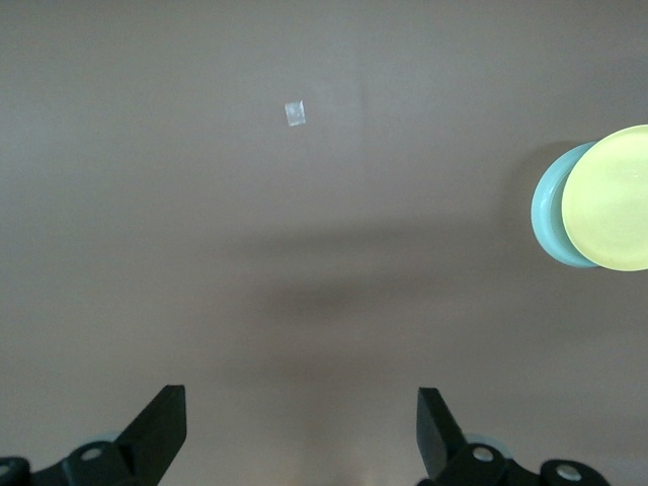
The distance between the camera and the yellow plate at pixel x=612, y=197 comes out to 45.4 cm.
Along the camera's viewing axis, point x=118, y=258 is 60.7 cm out.
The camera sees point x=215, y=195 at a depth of 57.8 cm.
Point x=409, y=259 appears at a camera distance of 58.3 cm.
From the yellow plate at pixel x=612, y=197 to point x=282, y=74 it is 44.0 cm.
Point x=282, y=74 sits 53.5 cm from the camera.
